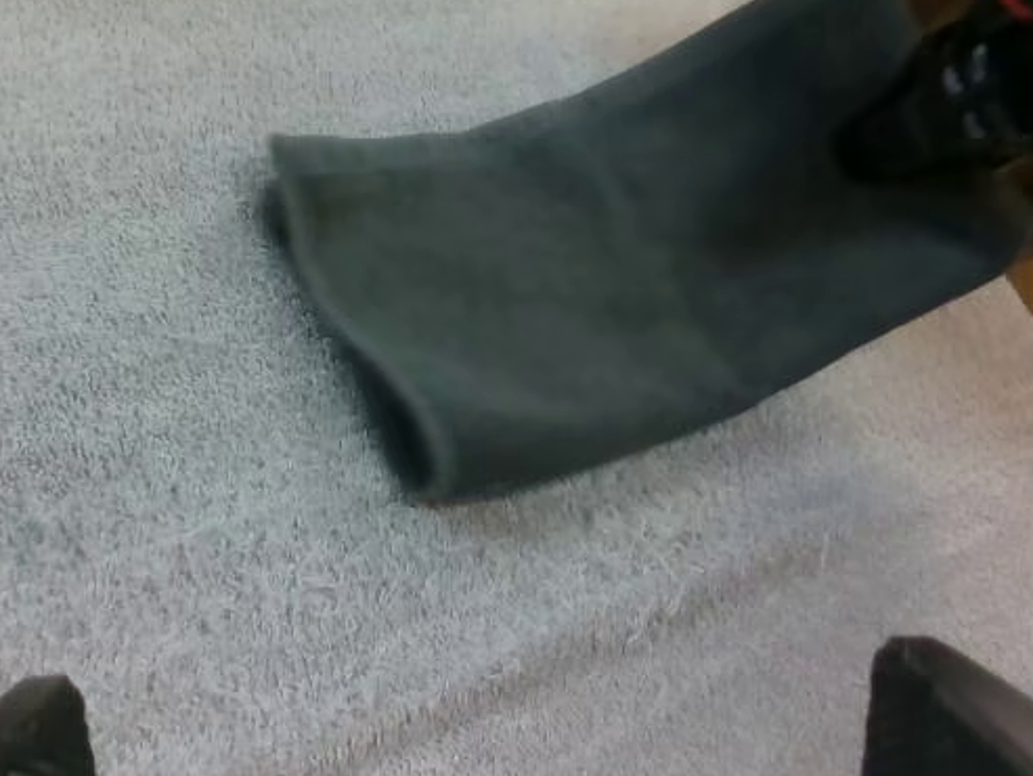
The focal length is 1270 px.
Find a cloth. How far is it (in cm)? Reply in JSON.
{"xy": [556, 288], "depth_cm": 41.8}
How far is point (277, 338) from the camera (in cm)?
35.3
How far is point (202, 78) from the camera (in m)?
0.383
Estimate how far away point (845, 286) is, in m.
0.438
